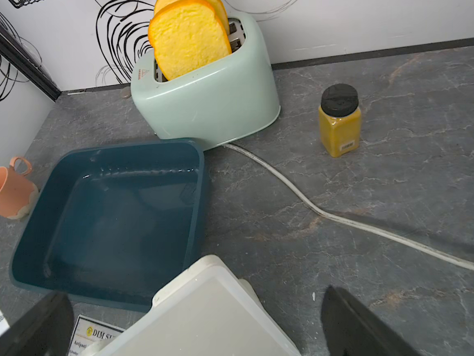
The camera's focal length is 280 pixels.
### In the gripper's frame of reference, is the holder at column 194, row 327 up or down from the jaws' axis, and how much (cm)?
13.8 down

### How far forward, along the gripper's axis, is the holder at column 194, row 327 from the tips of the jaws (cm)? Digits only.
7.7

